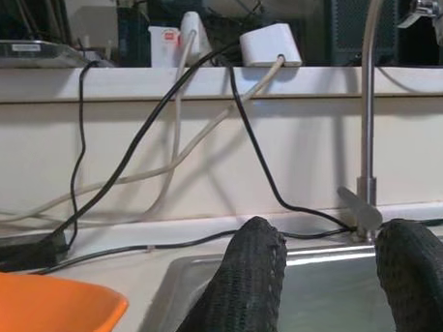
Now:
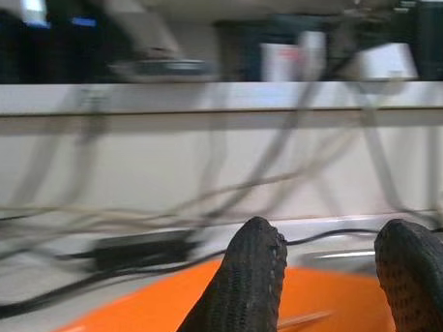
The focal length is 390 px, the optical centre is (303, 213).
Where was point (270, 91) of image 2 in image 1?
[144, 78]
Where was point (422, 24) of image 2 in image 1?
[329, 7]
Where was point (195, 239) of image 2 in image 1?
[67, 242]
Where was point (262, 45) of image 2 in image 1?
[143, 29]
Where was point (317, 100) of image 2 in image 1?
[196, 87]
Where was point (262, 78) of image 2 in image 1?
[145, 65]
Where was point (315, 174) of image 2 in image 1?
[207, 169]
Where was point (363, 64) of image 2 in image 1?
[246, 47]
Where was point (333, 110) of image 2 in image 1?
[220, 99]
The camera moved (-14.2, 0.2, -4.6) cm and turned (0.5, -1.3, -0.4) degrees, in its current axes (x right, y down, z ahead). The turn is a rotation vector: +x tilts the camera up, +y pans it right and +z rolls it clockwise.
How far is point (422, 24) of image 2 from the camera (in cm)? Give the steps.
Match in image 1: (329, 7)
Lens distortion: small
With the camera's turn undone = (329, 7) rotated by (-0.5, 1.3, 0.4) degrees = (339, 11)
Disparity in x = 339 - 422 = -83 px
Pixels from centre = 339 - 303 = 36 px
Depth = (focal length * move right - pixels from centre * move ahead) / disparity = (390 * (-14.2) - 36 * (-4.6)) / (-83) = (-5538 - (-165.6)) / (-83) = -5372.4 / (-83) = 64.7 cm
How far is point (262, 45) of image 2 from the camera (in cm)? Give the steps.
Match in image 1: (143, 29)
Lens distortion: small
With the camera's turn undone = (143, 29) rotated by (-0.5, 1.3, 0.4) degrees = (155, 34)
Disparity in x = 155 - 262 = -107 px
Pixels from centre = 155 - 303 = -148 px
Depth = (focal length * move right - pixels from centre * move ahead) / disparity = (390 * (-14.2) - (-148) * (-4.6)) / (-107) = (-5538 - 680.8) / (-107) = -6218.8 / (-107) = 58.1 cm
